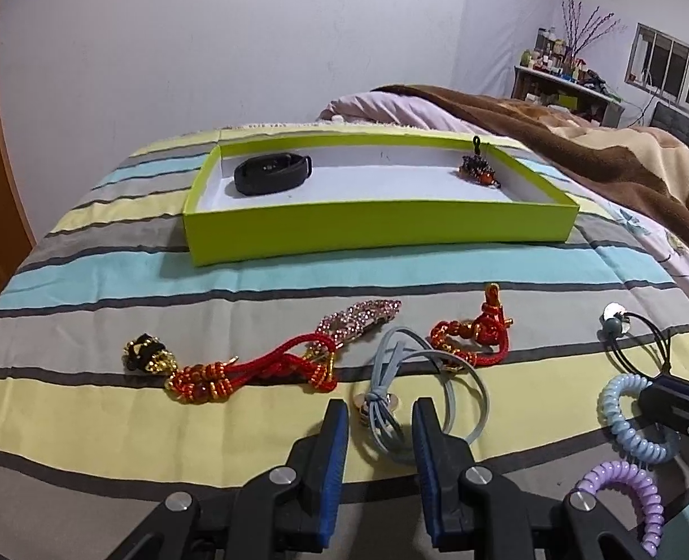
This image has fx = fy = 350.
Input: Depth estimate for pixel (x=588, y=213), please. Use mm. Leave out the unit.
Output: 279
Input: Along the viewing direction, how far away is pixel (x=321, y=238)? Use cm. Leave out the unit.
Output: 19.9
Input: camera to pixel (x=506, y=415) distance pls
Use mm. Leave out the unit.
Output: 124
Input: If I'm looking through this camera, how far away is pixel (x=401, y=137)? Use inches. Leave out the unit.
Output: 12.6
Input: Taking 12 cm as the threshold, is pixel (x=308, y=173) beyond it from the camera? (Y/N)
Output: Y
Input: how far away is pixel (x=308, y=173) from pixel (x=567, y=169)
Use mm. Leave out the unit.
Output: 591
